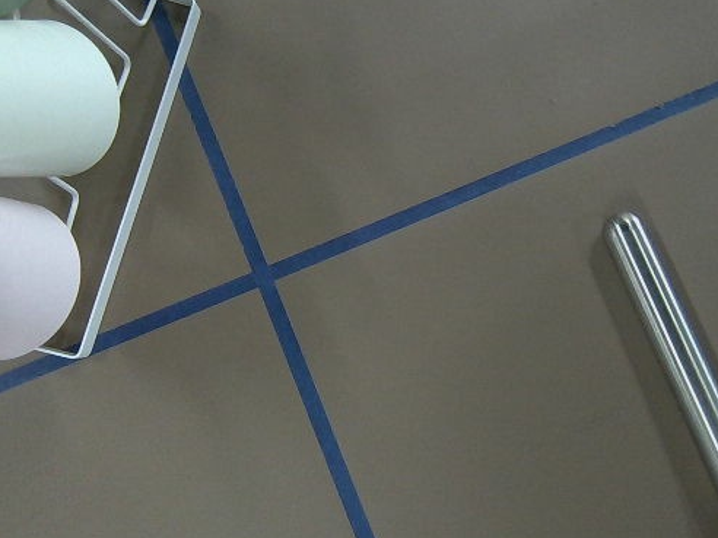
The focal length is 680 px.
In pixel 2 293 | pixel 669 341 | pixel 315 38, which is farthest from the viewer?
pixel 315 38

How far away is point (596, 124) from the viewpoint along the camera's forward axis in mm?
410

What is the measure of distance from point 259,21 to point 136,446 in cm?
26.5

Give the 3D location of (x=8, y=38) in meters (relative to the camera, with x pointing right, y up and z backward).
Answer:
(-0.147, 0.097, -0.288)

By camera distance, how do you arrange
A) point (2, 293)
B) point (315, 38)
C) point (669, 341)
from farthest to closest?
point (315, 38) → point (669, 341) → point (2, 293)

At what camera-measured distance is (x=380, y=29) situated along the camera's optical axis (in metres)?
0.419

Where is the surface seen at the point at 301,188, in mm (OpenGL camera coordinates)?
(-35, 49, -411)

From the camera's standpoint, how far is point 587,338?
1.304 feet

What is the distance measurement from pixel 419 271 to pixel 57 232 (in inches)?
7.67

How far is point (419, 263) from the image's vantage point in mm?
405

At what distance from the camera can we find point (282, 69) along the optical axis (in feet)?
1.373

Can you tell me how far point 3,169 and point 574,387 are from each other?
12.40 inches

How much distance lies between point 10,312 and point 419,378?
0.214 m

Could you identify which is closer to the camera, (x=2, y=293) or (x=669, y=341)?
(x=2, y=293)

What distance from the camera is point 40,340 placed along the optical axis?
31.7 centimetres

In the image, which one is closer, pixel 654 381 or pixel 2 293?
pixel 2 293

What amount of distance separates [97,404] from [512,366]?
241 mm

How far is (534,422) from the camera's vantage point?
0.394m

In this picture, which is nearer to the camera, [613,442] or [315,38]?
[613,442]

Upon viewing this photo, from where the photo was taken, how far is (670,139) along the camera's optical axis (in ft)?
1.337

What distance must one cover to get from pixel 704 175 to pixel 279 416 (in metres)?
0.294

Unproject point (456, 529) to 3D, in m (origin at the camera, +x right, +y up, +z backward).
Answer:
(0.055, -0.148, -0.389)

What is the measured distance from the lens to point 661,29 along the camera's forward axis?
0.414 meters
